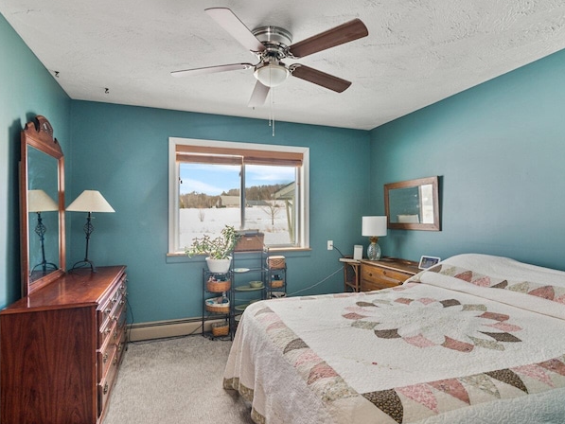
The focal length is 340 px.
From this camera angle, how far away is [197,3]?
1824mm

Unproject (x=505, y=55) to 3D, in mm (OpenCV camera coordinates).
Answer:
(1623, -1137, 2417)

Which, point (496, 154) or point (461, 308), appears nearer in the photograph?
point (461, 308)

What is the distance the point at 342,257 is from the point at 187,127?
247 cm

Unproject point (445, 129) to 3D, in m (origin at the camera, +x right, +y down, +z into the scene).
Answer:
(1.64, -0.83, 3.36)

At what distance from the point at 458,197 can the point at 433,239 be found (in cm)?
53

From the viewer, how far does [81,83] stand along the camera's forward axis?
9.72 feet

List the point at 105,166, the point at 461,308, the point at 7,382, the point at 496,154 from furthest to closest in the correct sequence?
the point at 105,166
the point at 496,154
the point at 461,308
the point at 7,382

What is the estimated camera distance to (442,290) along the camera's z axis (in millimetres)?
2596

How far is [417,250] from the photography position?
147 inches

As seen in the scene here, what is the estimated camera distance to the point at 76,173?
339 cm

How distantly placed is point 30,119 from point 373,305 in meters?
2.67

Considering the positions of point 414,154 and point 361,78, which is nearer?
point 361,78

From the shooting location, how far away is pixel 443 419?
41.6 inches

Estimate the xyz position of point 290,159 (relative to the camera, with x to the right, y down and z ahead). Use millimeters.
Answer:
(97, -656, 4196)

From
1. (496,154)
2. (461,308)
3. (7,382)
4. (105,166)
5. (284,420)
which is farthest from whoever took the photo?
(105,166)

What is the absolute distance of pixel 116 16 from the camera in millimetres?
1958

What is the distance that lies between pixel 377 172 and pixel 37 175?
142 inches

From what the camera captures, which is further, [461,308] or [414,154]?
[414,154]

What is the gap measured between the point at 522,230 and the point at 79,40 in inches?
137

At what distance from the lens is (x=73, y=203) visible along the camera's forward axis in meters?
2.89

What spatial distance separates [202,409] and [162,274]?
67.2 inches

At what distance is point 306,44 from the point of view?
5.93 ft
